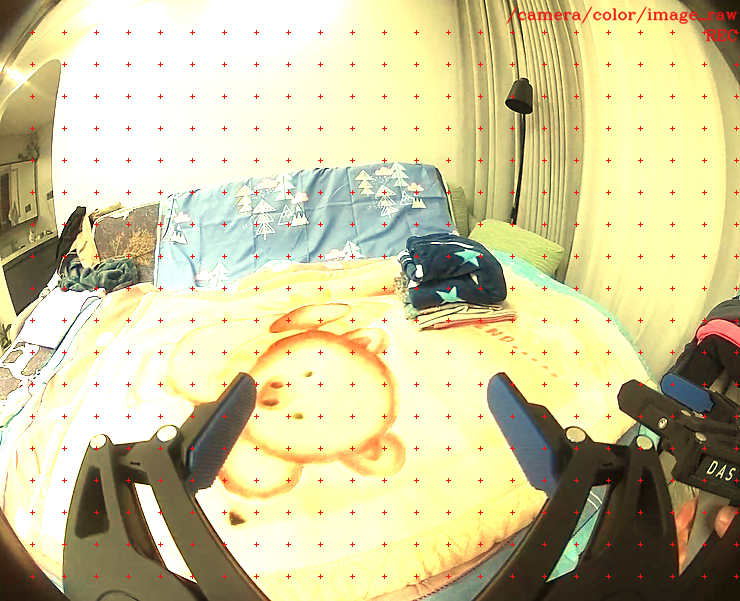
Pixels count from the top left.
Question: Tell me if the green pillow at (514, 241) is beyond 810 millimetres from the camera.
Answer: Yes.

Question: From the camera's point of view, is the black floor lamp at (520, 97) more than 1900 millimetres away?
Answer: No.

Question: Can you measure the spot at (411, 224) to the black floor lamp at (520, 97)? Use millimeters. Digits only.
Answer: 825

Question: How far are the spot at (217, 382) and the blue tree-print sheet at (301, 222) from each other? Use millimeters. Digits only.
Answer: 959

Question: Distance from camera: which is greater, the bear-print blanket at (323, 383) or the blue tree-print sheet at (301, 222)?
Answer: blue tree-print sheet

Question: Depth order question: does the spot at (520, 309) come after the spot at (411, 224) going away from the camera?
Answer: No.

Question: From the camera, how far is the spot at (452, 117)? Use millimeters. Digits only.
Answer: 1538

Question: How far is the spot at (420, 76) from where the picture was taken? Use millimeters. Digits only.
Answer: 1364

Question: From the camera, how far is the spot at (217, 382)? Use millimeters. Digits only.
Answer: 409

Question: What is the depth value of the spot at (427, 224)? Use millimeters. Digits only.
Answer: 1387

